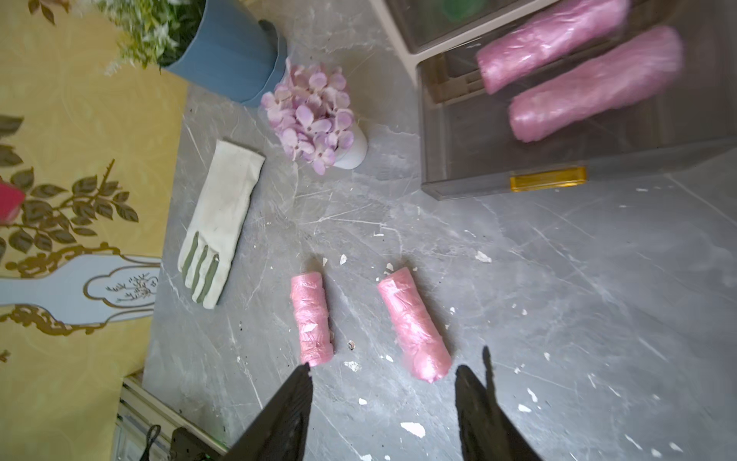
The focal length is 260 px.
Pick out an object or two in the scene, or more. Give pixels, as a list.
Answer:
- open drawer [498,187]

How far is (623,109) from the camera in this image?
8.78 inches

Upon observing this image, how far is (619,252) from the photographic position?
214 millimetres

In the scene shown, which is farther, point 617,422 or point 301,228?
point 301,228

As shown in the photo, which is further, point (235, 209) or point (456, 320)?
point (235, 209)

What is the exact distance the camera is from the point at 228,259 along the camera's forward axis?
424 millimetres

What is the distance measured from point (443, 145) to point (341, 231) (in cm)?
15.8

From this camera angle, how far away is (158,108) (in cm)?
52.8

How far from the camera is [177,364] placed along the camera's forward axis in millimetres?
473

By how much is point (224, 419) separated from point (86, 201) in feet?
1.48

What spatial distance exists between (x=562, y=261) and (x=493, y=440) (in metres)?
0.22

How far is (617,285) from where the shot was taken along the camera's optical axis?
212 millimetres

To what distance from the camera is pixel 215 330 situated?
43.3cm

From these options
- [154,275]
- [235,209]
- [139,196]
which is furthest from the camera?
[154,275]

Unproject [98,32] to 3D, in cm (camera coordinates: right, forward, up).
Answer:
(-47.2, 44.0, 31.5)

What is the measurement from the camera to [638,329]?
20.4cm

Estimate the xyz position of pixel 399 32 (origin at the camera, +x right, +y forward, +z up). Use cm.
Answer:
(1.7, 19.5, 14.0)

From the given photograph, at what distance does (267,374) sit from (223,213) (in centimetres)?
25.3
